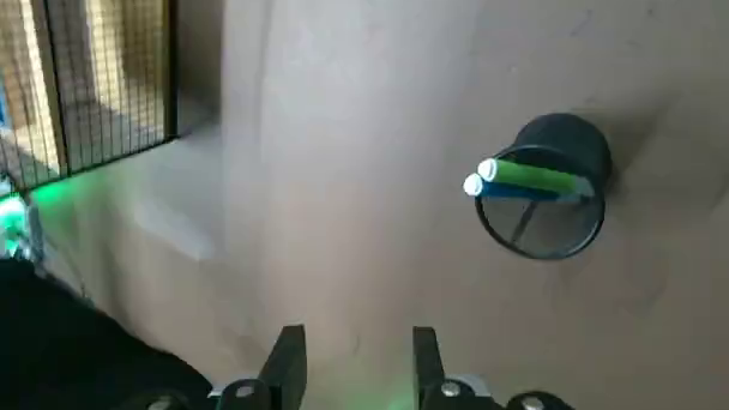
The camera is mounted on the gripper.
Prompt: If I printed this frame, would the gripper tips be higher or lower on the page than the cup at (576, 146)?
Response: Lower

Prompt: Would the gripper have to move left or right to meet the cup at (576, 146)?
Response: Right

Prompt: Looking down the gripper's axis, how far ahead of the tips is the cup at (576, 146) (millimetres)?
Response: 194 millimetres

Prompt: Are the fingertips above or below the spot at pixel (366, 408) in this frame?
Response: Above

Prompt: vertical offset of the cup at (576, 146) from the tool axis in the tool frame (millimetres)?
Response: 60 millimetres up

